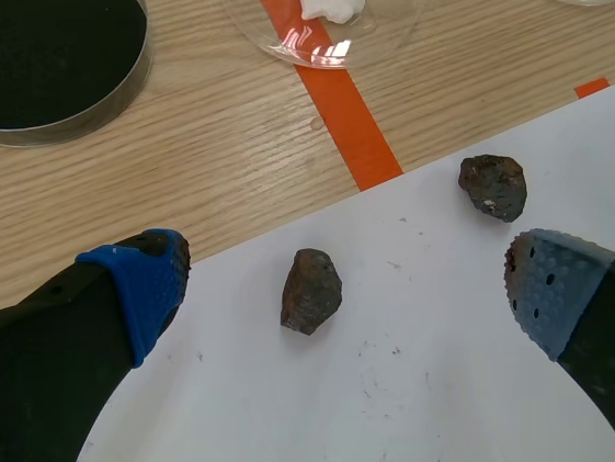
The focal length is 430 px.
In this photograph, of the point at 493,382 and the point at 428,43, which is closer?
the point at 493,382

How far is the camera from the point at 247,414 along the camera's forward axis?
0.14 meters

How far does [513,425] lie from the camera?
0.489 feet

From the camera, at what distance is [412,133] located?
0.588 ft

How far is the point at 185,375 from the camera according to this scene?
140mm

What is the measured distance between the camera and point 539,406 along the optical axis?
0.499 ft

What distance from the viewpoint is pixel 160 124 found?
16.6 cm

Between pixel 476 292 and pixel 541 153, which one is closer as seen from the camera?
pixel 476 292

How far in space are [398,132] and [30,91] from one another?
14.0 centimetres

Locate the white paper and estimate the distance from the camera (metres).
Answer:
(395,415), 0.145 metres

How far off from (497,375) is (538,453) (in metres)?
0.03

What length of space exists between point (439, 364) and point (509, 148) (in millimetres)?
97

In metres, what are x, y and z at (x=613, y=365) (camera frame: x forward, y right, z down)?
(0.079, 0.057, 0.025)

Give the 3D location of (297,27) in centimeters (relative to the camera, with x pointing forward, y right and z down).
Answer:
(18.6, -0.4, -8.6)

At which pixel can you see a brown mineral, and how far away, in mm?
(312,291), 132 mm

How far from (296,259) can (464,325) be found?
0.222 ft

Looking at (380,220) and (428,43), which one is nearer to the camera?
(380,220)

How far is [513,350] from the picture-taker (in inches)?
6.19

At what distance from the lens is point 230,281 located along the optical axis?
0.496ft
